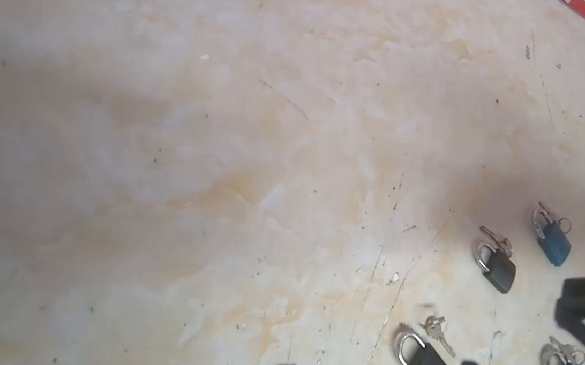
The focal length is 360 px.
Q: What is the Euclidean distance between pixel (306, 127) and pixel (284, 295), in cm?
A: ~12.6 centimetres
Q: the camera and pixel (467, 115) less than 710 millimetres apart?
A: Yep
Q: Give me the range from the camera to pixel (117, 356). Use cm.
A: ~23.0 centimetres
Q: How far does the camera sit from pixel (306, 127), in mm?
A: ~307 millimetres
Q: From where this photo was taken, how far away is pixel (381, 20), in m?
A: ~0.370 metres
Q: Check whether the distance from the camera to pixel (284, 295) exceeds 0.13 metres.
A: Yep
